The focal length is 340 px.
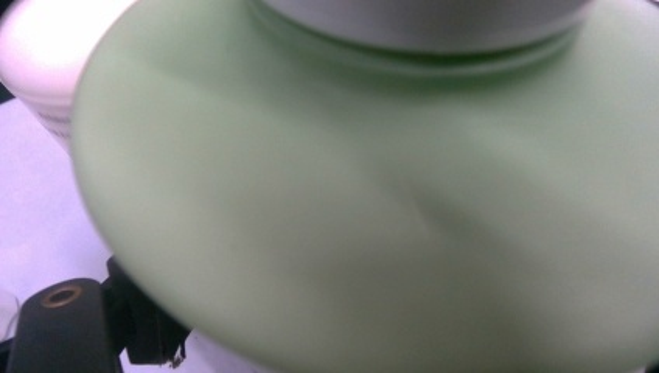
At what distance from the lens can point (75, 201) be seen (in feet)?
0.88

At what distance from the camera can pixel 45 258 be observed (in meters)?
0.24

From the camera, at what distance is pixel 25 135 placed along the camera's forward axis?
305 mm

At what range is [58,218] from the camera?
0.26 m

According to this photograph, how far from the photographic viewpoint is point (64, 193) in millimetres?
271

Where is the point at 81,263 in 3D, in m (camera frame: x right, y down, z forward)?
(-0.175, 0.055, 0.238)

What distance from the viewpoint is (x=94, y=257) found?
0.24 meters

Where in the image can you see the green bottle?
[373,218]

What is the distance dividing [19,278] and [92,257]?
1.77 inches

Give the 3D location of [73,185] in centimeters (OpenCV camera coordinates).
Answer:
(-21.0, 0.0, 27.6)

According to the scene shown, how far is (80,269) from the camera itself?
0.23 m

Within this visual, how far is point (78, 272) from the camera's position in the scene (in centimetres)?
23.4
